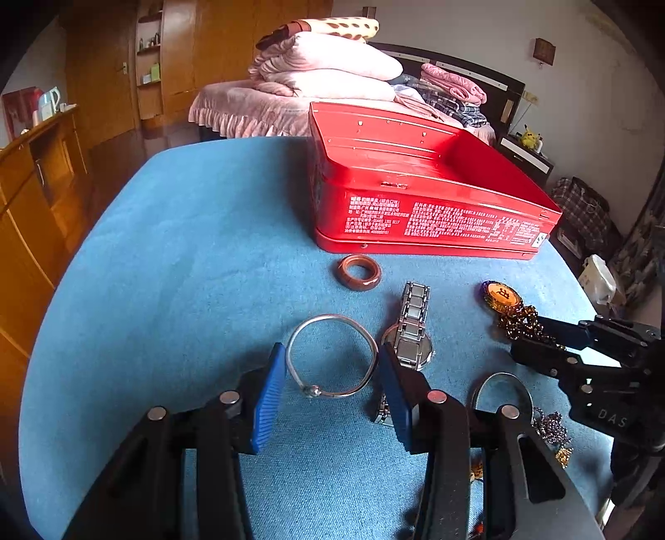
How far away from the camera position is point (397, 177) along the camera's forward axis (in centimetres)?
14.1

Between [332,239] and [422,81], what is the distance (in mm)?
1896

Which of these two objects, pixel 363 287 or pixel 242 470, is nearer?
pixel 242 470

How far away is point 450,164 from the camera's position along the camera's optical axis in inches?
13.78

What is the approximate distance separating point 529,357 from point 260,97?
1.273 m

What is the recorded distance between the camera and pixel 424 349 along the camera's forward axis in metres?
0.135

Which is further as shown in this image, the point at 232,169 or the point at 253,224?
the point at 232,169

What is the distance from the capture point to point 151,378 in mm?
107

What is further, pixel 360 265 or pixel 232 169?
pixel 232 169

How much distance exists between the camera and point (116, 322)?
4.82 inches

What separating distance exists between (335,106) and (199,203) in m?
0.217

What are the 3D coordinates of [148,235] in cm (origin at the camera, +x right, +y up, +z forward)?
(-16.0, 4.1, 17.6)

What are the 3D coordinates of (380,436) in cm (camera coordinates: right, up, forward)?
(2.3, -7.5, 10.7)

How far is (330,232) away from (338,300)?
0.047m

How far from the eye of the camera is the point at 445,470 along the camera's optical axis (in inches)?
1.74

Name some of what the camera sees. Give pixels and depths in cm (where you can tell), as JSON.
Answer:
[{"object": "steel watch", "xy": [410, 324], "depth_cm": 14.2}, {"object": "blue table", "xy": [187, 249], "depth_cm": 17.1}, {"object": "silver bangle", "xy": [331, 357]}, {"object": "brown ring", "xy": [358, 272]}]

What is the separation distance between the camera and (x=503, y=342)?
0.148 m

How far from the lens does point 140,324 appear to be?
0.126m
